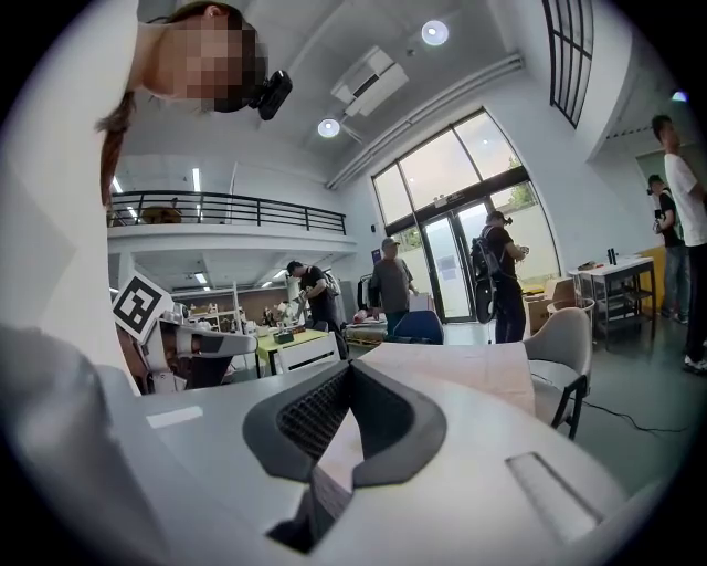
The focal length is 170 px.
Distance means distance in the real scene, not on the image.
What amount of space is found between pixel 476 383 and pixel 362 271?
440.6 centimetres

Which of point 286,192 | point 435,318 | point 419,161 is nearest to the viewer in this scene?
point 435,318

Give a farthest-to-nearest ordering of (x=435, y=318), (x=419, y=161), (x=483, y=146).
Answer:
(x=419, y=161)
(x=483, y=146)
(x=435, y=318)

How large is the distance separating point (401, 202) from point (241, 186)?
13.438 ft

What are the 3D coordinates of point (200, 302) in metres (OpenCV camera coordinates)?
(-6.285, 0.920, 5.396)

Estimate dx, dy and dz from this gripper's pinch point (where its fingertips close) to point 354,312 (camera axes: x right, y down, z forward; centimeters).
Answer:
(1.9, 89.2, 470.3)

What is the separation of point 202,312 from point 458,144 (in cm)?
621.9

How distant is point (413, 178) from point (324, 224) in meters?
2.73

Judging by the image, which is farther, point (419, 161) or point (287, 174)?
point (287, 174)

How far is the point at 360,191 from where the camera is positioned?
4.62 metres

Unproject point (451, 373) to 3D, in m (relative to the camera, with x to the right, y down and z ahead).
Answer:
(0.326, 0.312, 0.469)

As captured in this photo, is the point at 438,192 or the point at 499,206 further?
the point at 438,192

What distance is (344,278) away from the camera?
5.36m

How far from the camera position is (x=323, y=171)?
490.2cm

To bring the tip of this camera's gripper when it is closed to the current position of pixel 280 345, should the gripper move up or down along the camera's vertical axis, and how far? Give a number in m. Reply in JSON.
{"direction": "down", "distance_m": 0.561}

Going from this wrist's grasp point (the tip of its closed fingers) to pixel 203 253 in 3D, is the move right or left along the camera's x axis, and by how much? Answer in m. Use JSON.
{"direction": "left", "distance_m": 3.070}

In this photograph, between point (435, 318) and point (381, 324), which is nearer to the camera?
point (435, 318)

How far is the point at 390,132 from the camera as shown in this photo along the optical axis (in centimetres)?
316.4

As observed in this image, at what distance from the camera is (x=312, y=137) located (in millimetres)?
3946

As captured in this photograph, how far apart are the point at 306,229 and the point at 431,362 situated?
4.29m

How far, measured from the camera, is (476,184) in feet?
8.73

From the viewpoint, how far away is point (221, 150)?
9.956ft

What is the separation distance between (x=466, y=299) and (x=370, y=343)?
2235 millimetres

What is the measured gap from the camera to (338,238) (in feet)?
14.82

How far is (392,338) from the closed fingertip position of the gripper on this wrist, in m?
1.40

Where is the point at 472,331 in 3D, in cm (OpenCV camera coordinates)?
(224.8, 97.0, 270.1)

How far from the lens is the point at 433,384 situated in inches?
17.35
